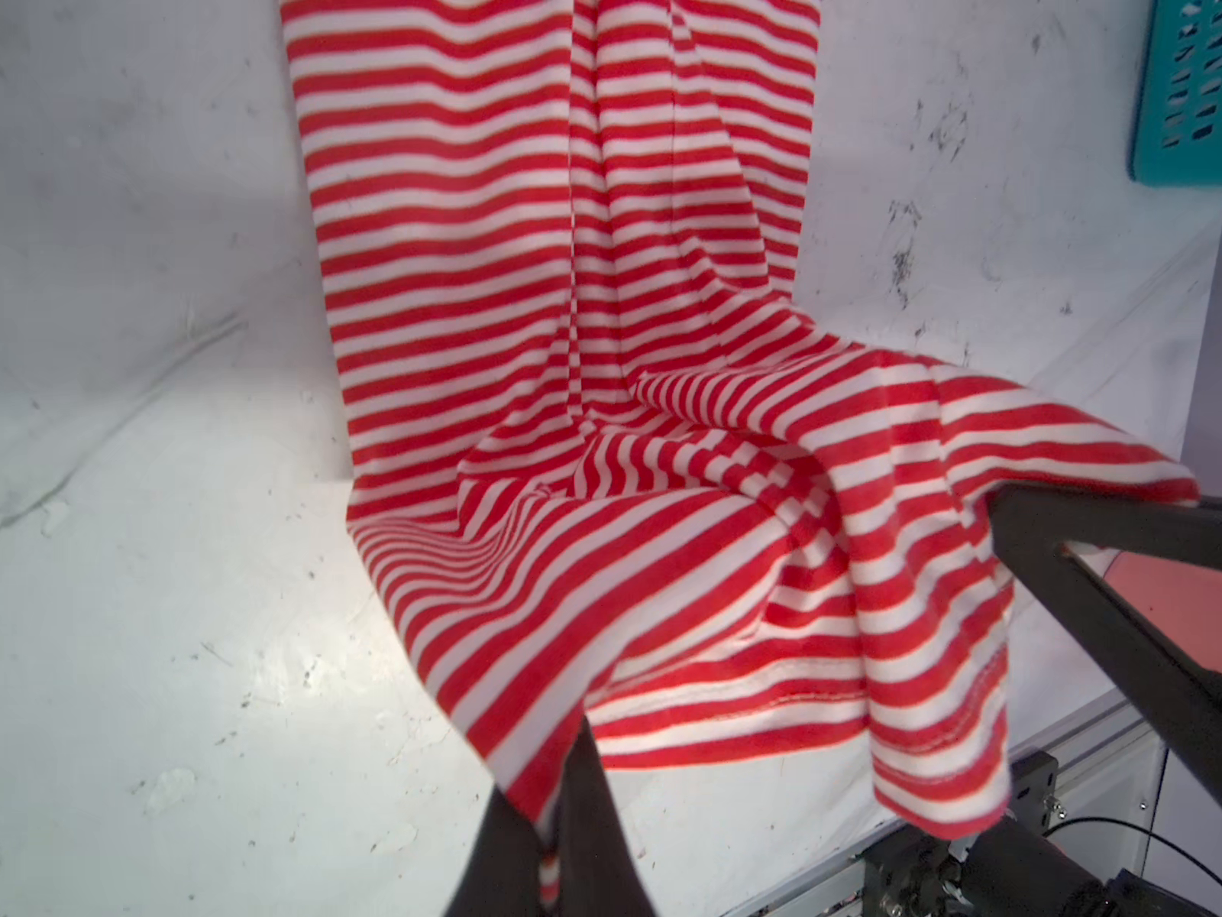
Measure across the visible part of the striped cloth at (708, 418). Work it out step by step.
Physical size ≈ 20.2 cm
Edge pixels: (347, 418), (1091, 418)
Size in the image = 1091 − 347 = 744 px
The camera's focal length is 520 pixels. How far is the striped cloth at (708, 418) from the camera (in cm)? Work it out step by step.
Depth = focal length × physical size ÷ size in the image = 520 × 20.2 ÷ 744 = 14.1 cm
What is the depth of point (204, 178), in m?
0.151
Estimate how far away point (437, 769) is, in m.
0.211
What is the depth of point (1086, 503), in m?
0.124
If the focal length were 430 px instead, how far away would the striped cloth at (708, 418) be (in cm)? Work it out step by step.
Depth = focal length × physical size ÷ size in the image = 430 × 20.2 ÷ 744 = 11.7 cm
